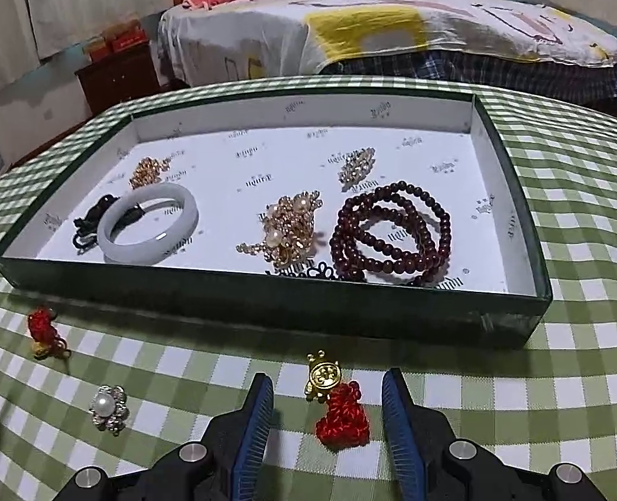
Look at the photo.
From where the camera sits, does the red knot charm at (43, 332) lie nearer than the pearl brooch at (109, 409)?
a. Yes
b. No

b

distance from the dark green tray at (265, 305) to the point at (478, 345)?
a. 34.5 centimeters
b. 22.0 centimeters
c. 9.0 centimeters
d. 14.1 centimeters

c

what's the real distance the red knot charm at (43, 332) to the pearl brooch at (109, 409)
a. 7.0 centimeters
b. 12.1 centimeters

a

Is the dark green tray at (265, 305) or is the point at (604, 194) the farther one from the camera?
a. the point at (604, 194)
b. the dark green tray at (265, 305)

a

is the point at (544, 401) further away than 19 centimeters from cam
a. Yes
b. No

b

